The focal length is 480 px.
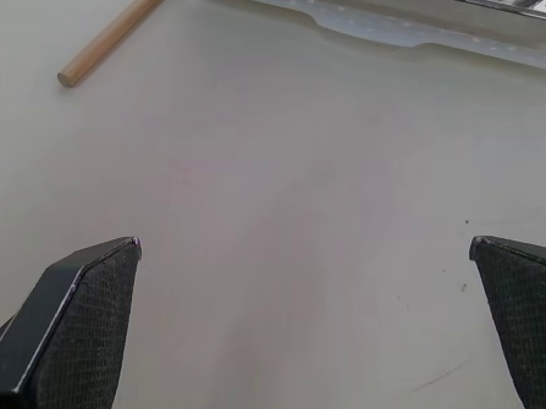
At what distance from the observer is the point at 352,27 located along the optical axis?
0.247 metres

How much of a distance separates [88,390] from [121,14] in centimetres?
22.0

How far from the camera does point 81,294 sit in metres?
0.070

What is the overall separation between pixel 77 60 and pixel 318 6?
12.1cm

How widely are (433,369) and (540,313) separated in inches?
2.34

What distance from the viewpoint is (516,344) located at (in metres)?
0.089

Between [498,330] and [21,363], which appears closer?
[21,363]

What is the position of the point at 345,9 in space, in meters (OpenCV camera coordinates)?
(0.036, -0.097, 0.246)

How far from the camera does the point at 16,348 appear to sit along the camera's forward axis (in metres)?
0.059

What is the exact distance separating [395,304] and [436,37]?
148mm

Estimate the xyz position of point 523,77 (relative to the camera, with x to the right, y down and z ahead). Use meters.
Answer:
(0.122, -0.062, 0.247)

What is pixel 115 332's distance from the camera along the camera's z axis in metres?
0.084

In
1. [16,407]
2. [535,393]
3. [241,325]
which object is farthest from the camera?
[241,325]

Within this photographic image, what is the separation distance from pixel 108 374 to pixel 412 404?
0.086m

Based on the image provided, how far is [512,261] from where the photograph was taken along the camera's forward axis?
0.302ft

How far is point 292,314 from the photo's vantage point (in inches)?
5.84

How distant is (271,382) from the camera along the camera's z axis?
135mm

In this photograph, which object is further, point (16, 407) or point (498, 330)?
point (498, 330)

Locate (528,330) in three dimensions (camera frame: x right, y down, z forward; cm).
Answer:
(4.4, 2.2, 8.5)

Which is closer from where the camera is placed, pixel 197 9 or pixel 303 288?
pixel 303 288

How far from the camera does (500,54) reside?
0.237m

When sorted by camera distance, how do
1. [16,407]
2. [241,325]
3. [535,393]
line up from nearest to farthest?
[16,407], [535,393], [241,325]
